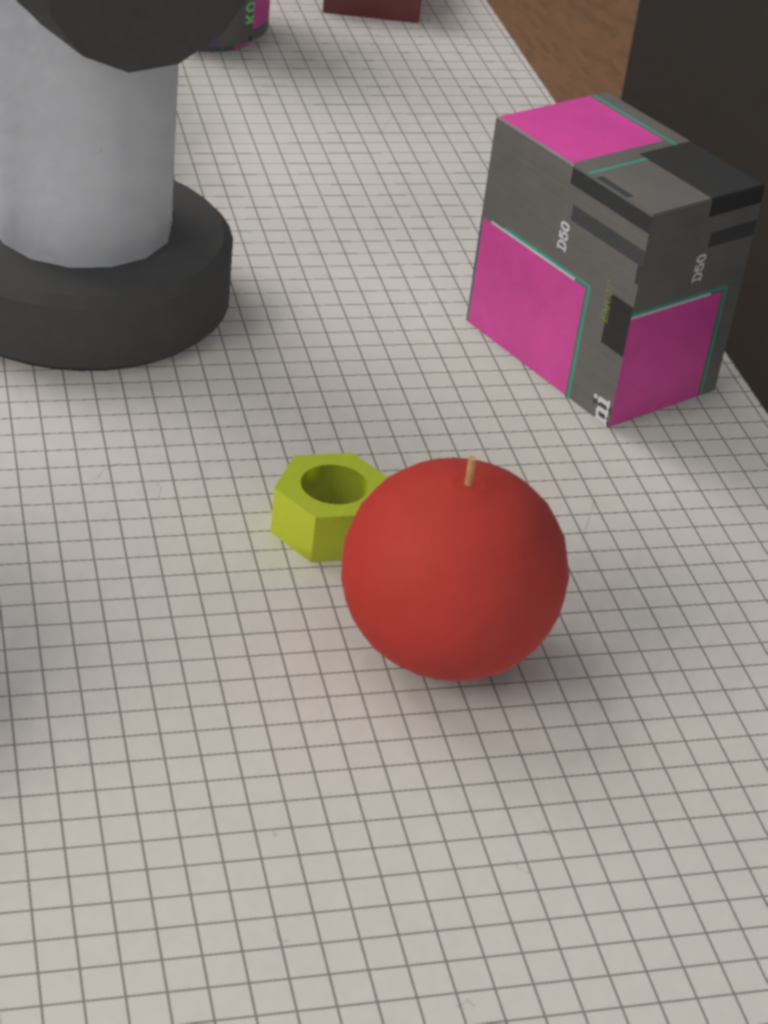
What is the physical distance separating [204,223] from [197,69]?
0.242 meters

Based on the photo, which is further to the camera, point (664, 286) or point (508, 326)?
point (508, 326)

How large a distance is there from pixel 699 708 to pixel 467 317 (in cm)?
25.2

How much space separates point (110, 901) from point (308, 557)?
0.174 m

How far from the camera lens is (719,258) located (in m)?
0.758

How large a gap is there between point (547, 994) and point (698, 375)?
333 mm

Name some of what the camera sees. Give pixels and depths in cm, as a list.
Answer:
- box (610, 255): 74.3 cm

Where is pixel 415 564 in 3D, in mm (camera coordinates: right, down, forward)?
(10, 16, 597)

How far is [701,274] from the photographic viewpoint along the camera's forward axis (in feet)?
2.481

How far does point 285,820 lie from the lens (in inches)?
22.79

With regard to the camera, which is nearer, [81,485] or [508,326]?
[81,485]

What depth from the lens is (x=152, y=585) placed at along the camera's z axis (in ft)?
2.175

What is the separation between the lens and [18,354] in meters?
0.761

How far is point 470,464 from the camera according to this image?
1.986 ft

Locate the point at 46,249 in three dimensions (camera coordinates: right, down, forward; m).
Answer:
(-0.135, -0.105, 0.762)

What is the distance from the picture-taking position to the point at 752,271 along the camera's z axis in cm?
129.8

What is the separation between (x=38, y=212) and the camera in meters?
0.753

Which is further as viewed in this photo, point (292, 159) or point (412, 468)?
point (292, 159)
